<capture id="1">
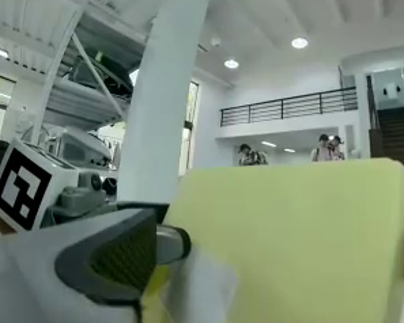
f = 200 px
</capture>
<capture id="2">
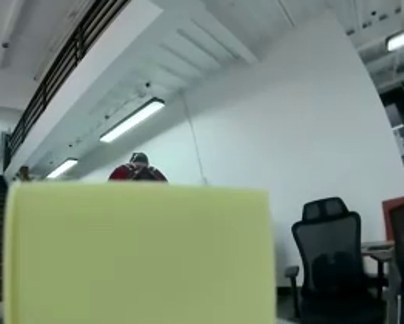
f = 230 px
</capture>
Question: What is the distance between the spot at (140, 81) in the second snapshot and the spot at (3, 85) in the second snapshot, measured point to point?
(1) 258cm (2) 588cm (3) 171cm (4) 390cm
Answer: 2

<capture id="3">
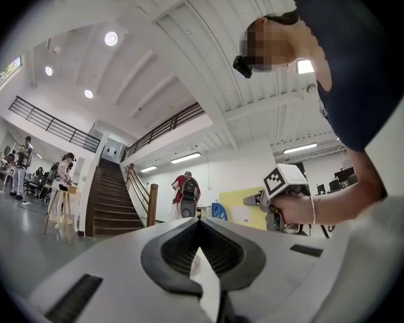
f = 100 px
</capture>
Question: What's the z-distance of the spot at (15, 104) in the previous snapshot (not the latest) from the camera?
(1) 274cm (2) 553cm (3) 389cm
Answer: 2

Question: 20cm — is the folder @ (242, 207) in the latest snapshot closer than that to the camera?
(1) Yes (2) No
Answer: 2

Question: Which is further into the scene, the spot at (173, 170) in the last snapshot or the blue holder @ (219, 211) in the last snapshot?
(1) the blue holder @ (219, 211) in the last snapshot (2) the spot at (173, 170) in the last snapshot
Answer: 2

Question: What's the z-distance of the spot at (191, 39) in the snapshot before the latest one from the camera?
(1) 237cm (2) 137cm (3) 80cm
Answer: 1

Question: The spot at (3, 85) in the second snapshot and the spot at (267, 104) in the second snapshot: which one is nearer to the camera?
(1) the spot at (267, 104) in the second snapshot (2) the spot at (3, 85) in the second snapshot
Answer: 1

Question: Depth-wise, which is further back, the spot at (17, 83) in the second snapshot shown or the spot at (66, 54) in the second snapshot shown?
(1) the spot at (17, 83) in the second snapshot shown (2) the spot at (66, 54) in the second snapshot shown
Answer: 1

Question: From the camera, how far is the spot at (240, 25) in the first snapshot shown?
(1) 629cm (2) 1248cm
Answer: 1

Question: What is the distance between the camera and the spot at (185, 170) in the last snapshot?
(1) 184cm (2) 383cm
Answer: 2

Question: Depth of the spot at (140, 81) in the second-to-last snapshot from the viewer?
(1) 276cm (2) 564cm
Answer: 1

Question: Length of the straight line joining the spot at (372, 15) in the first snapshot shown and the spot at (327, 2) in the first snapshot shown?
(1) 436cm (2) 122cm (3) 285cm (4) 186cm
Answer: 4

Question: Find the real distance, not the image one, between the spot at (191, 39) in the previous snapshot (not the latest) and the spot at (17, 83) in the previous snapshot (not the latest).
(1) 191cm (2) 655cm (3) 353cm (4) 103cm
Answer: 2

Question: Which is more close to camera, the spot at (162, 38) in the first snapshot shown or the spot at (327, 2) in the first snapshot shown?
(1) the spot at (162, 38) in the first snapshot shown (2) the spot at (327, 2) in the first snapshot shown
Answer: 1

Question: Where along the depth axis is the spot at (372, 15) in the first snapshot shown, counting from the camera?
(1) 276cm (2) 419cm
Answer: 2

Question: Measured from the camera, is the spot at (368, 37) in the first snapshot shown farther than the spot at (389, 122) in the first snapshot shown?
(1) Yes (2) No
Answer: 1

